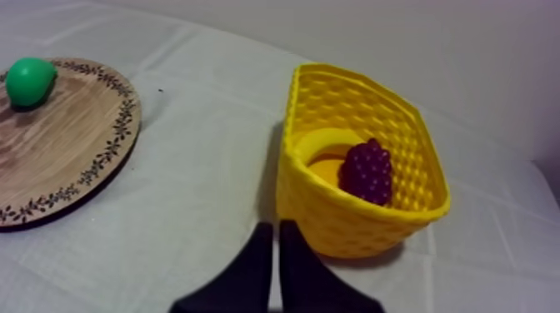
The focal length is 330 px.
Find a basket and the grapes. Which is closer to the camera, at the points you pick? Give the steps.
Basket: at (350, 221), depth ≈ 26.2 cm
Grapes: at (367, 171), depth ≈ 37.3 cm
Comparison: 26.2 < 37.3
Closer to the camera: basket
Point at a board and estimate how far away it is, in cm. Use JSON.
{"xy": [57, 150], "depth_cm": 29.8}
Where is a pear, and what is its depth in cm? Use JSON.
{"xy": [30, 81], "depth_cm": 30.2}
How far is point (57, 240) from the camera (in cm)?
23.6
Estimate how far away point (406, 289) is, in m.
0.321
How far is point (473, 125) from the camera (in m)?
0.682
